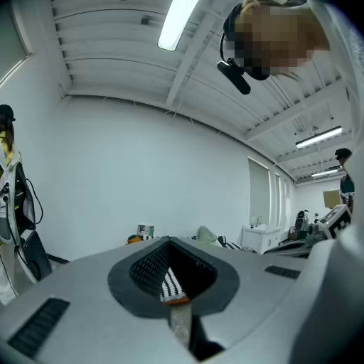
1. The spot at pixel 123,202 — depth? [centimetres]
125.0 centimetres.
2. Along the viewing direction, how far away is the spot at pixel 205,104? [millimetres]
1696 millimetres.
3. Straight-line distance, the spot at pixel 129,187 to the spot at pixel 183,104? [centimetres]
172.5 centimetres.
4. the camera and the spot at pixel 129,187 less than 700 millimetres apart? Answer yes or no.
No.
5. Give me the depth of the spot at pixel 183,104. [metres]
1.733 metres.
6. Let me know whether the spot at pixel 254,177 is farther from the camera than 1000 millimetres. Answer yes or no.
Yes.
